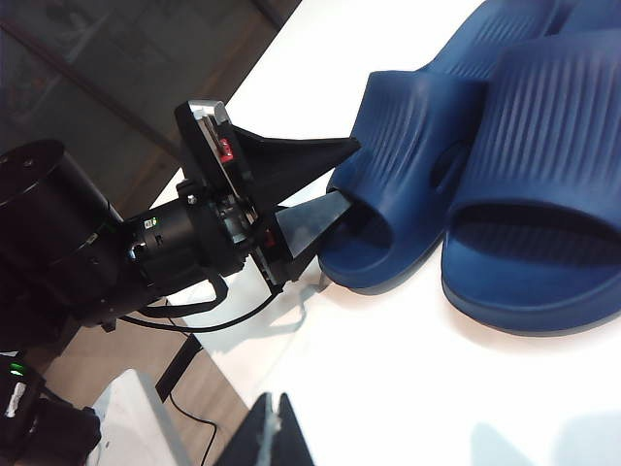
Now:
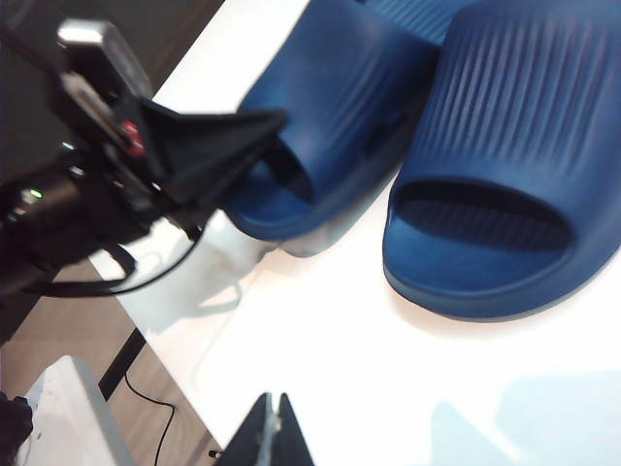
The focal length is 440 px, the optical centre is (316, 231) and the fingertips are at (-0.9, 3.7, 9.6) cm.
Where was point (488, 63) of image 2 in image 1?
[537, 96]
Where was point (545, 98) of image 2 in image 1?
[595, 124]
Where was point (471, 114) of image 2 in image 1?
[523, 142]
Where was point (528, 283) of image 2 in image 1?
[590, 296]
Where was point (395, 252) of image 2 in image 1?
[454, 272]
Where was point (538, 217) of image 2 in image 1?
[595, 235]
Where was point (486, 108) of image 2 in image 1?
[538, 136]
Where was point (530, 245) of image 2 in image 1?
[589, 261]
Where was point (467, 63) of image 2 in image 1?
[516, 98]
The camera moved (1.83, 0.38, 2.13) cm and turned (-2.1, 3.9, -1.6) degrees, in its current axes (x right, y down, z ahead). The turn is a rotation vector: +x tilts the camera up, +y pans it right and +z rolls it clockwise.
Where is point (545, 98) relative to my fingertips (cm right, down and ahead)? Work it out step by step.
Same point in image 1: (595, 124)
Lens distortion: small
With the camera's turn undone = (595, 124) rotated by (2.1, -3.9, 1.6) degrees = (560, 119)
Shift in y = 119 - 98 = 21 px
Pixels from centre = 119 - 231 = -112 px
Depth = (focal length * move down - pixels from centre * move ahead) / shift = (440 * 0.38 - (-112) * 2.13) / 21 = (167.2 - (-238.56)) / 21 = 405.76 / 21 = 19.3 cm
Right of the camera = (x - centre x) * depth / focal length = (545 - 316) * 19.3 / 440 = 10.0 cm
Down from the camera = (y - centre y) * depth / focal length = (98 - 231) * 19.3 / 440 = -5.8 cm
Offset = (right, down, depth) - fingertips = (10.0, -5.8, 19.3) - (-0.9, 3.7, 9.6) = (10.9, -9.5, 9.7) cm
Between the fingers? no
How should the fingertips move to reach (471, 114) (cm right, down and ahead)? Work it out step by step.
Same point in image 1: (523, 142)
Lens distortion: small
With the camera's turn undone = (523, 142) rotated by (2.1, -3.9, 1.6) degrees = (491, 133)
Shift in x = 491 - 471 = 20 px
Pixels from centre = 491 - 316 = 175 px
Depth = (focal length * move right - pixels from centre * move ahead) / shift = (440 * 1.83 - 175 * 2.13) / 20 = (805.2 - 372.75) / 20 = 432.45 / 20 = 21.6 cm
Right of the camera = (x - centre x) * depth / focal length = (471 - 316) * 21.6 / 440 = 7.6 cm
Down from the camera = (y - centre y) * depth / focal length = (114 - 231) * 21.6 / 440 = -5.7 cm
Offset = (right, down, depth) - fingertips = (7.6, -5.7, 21.6) - (-0.9, 3.7, 9.6) = (8.5, -9.4, 12.0) cm
Between the fingers? no
